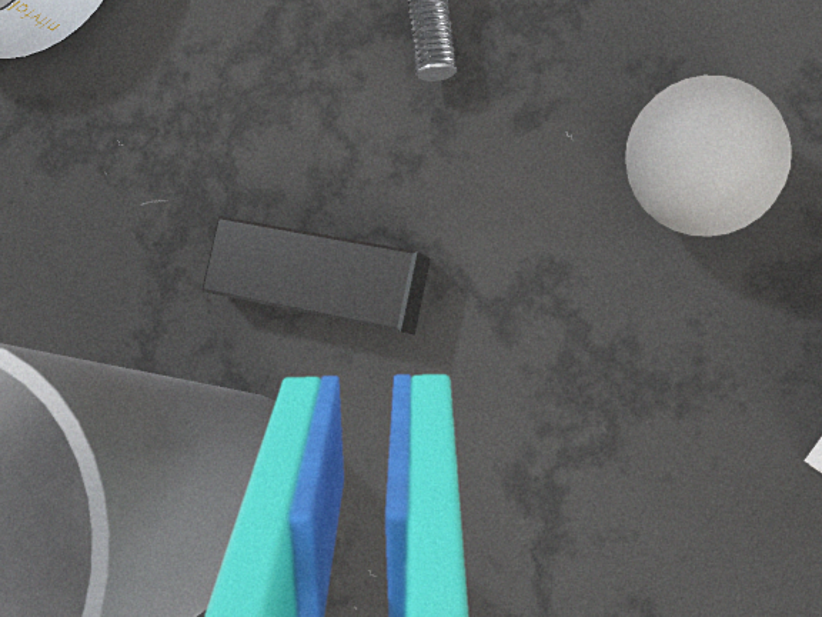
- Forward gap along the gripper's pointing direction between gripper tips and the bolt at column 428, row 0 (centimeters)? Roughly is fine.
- Around 14 centimeters forward.
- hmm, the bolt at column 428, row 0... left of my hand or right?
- I'm going with right.
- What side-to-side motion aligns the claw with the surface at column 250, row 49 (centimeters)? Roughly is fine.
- Close to 5 centimeters left.
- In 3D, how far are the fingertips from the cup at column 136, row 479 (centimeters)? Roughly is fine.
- Close to 5 centimeters.
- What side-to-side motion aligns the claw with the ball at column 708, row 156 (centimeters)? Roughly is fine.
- From here, 7 centimeters right.
